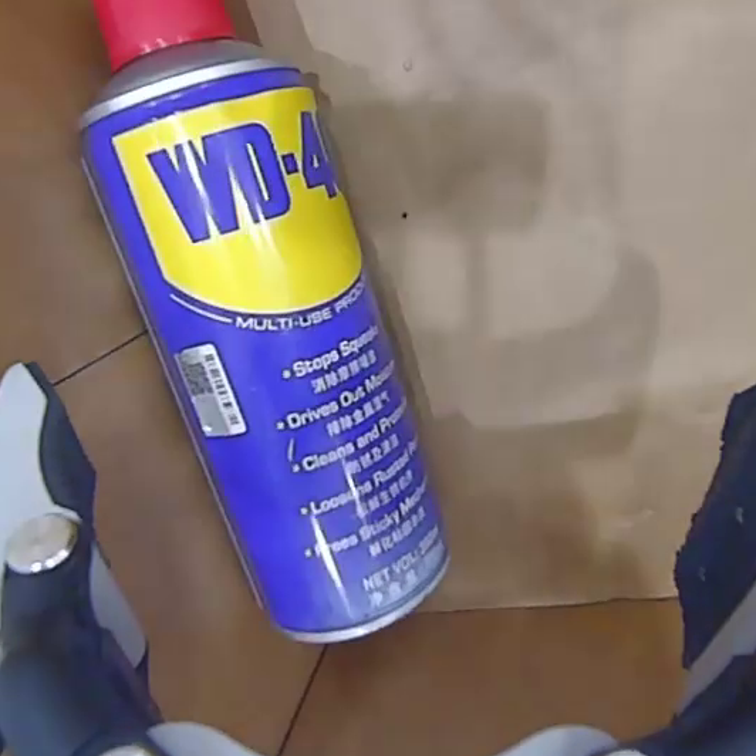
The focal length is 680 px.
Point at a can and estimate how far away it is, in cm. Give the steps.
Position in the image: (267, 296)
Opposite edges: (149, 325), (359, 244)
Size in the image = √((359 − 149)² + (325 − 244)²) = 225 px
Real size ≈ 5.9 cm
Depth = focal length × real size / size in the image = 680 × 5.9 / 225 = 17.8 cm
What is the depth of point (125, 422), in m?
0.183
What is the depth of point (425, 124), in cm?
20.6
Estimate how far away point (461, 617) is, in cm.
26.0
